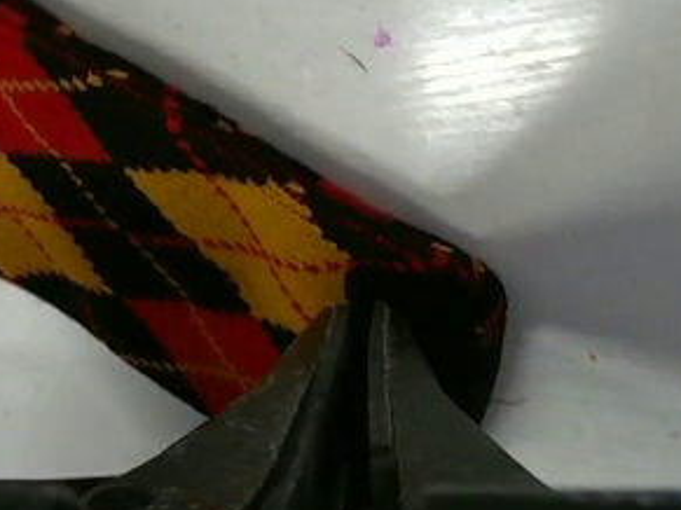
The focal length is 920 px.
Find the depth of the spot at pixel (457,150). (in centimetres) Depth: 13.9 cm.
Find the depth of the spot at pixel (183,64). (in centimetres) Depth: 16.2 cm.
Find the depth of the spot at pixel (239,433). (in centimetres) Depth: 9.4 cm.
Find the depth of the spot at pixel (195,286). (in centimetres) Depth: 17.9 cm.
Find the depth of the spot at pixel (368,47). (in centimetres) Depth: 13.8 cm.
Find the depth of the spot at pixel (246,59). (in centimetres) Depth: 15.3 cm.
